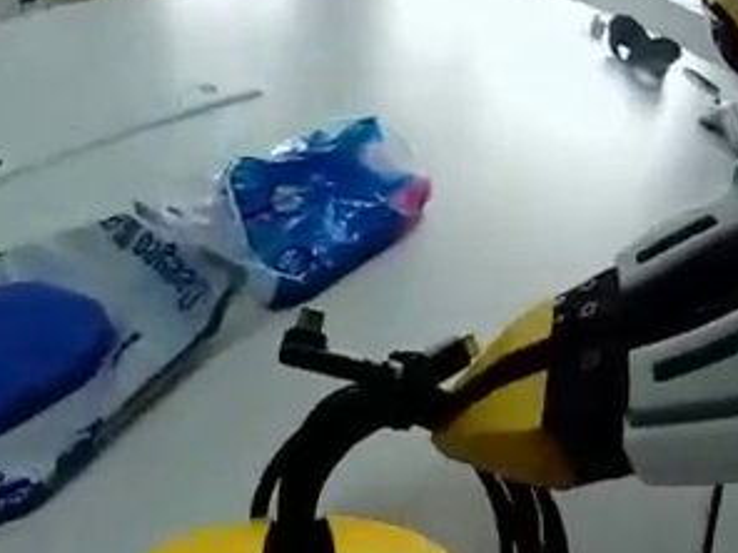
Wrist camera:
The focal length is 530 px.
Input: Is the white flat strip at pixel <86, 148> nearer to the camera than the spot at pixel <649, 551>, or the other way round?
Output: The spot at pixel <649, 551>.
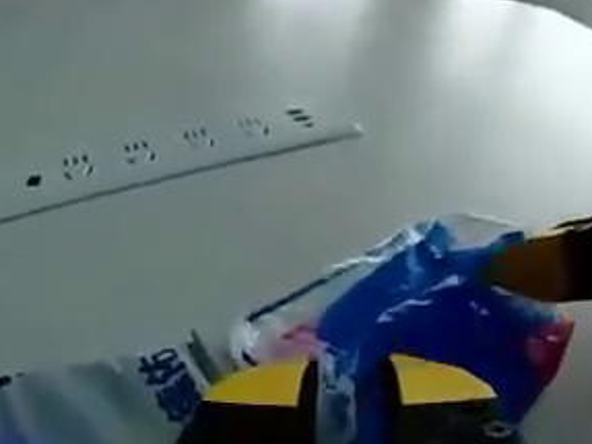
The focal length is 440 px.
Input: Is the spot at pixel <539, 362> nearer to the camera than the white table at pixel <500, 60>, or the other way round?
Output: The spot at pixel <539, 362>.
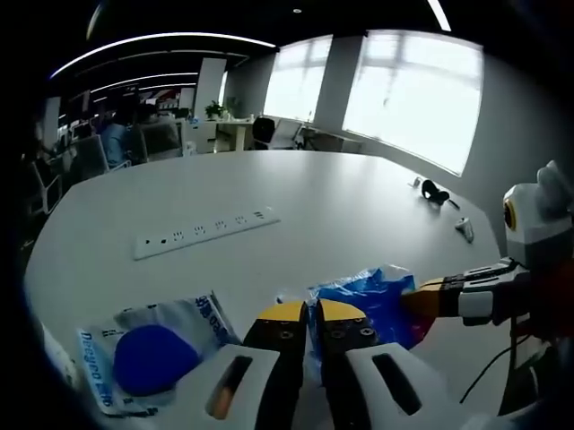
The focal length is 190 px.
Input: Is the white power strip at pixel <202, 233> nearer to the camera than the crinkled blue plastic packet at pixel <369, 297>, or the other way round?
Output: The crinkled blue plastic packet.
